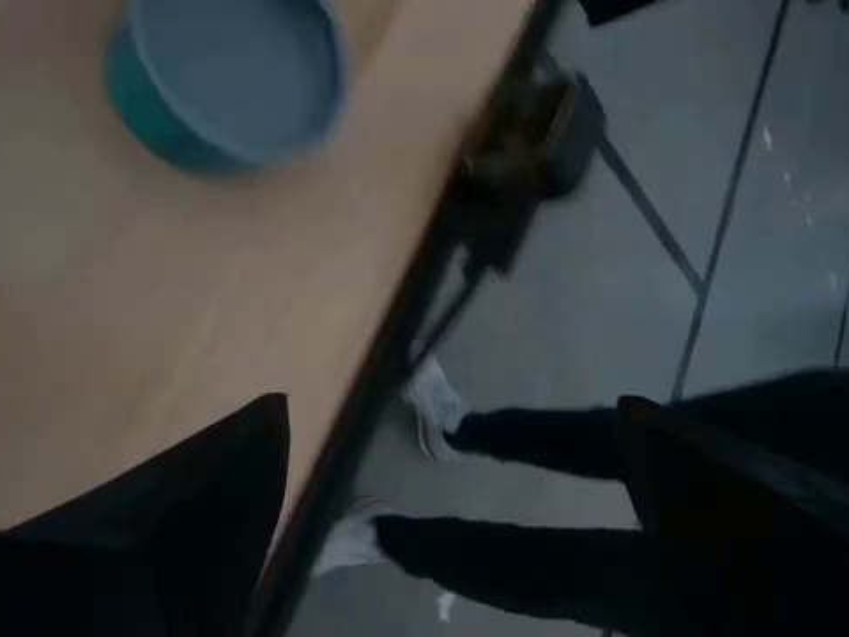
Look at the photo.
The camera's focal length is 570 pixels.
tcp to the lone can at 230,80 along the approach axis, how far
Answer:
0.082 meters.
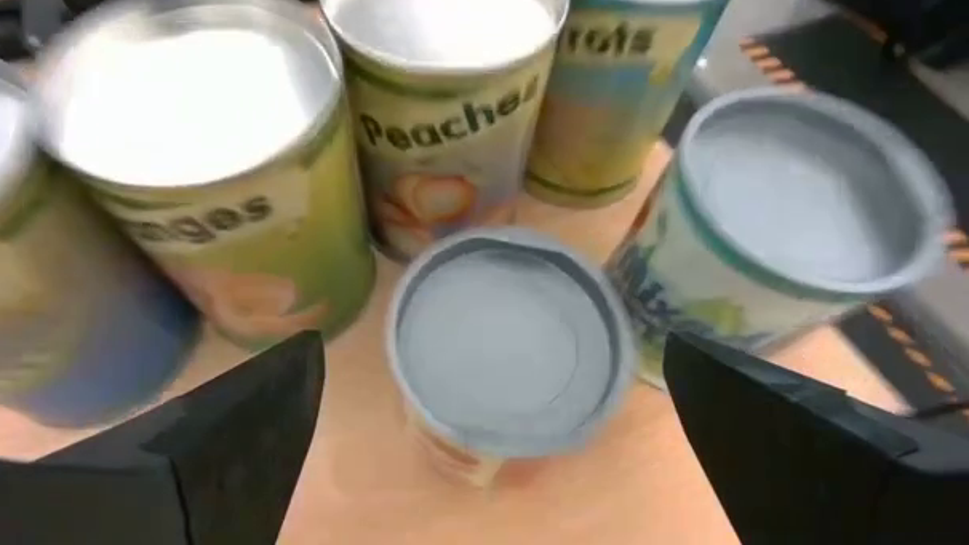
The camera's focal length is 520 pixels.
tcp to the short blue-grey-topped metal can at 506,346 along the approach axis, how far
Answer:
0.023 meters.
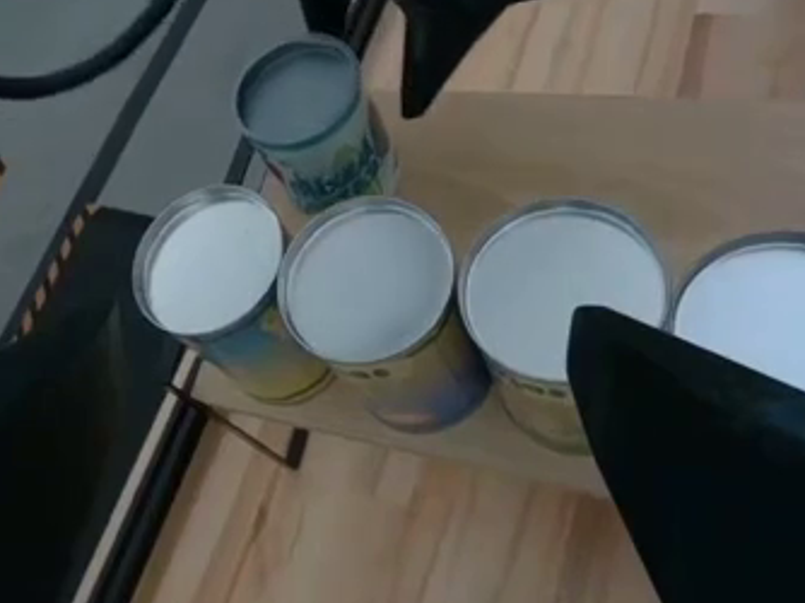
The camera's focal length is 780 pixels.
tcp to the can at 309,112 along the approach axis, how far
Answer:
0.257 meters.
